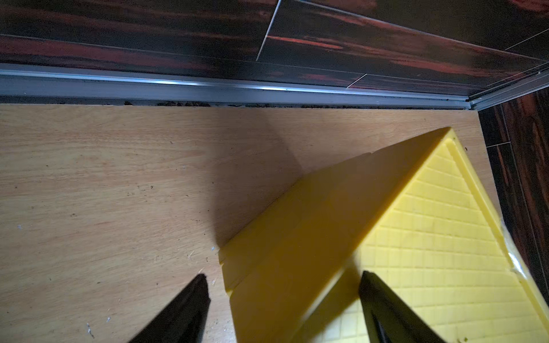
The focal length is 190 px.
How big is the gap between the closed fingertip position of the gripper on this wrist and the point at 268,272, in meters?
0.037

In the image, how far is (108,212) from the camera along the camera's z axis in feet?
0.792

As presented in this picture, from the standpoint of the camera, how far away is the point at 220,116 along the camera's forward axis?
1.016 feet

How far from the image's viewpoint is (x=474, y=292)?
13.2 cm

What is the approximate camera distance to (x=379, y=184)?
0.133m

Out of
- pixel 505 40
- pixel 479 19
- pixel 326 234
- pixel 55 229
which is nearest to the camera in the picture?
pixel 326 234

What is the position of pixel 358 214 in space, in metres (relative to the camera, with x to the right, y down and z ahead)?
(0.047, 0.023, 0.118)

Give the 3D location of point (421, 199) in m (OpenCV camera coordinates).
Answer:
(0.088, 0.015, 0.121)

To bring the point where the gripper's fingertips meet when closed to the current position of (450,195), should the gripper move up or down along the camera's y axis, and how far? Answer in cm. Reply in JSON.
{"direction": "up", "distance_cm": 3.6}

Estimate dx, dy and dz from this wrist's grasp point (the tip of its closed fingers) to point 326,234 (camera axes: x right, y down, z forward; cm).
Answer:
(2.9, -1.4, 2.7)

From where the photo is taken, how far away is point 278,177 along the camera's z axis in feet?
1.091

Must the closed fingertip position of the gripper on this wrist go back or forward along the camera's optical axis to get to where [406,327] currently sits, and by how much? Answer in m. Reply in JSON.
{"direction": "back", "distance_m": 0.032}

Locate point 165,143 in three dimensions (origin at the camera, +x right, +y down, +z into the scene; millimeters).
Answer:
(-166, -40, 276)

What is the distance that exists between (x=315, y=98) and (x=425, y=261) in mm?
337

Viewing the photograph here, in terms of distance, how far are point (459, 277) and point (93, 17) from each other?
37.8cm

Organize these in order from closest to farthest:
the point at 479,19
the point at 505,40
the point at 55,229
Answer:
the point at 55,229 < the point at 479,19 < the point at 505,40

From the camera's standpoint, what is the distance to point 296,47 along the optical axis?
10.97 inches

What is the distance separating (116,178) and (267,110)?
240 mm

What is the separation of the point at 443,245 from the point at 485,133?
0.740 metres

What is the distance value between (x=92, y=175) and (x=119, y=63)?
14.6 cm

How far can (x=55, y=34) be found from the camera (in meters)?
0.205

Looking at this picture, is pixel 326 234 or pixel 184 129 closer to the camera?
pixel 326 234

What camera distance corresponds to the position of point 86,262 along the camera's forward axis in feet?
0.746

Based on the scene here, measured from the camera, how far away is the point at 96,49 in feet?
0.763

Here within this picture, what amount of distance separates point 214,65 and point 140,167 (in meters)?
0.175

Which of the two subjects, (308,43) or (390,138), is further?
(390,138)

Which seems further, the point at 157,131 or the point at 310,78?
the point at 310,78
